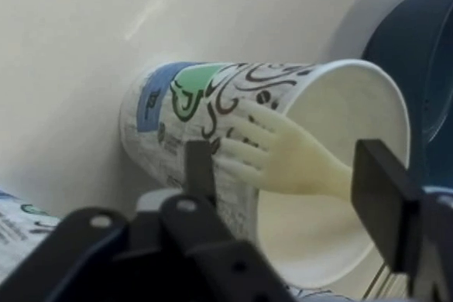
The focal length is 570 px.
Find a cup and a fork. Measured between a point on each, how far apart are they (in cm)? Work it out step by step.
Cup: pixel (182, 111), depth: about 22.5 cm
Fork: pixel (302, 165), depth: about 18.4 cm
Difference across the image: about 4.3 cm
Depth difference = 22.5 - 18.4 = 4.1 cm
Distance = sqrt(difference across the image^2 + depth difference^2) = sqrt(4.3^2 + 4.1^2) = 5.9 cm
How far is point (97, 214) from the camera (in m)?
0.12
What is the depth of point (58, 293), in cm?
9.6
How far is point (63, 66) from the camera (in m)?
0.26
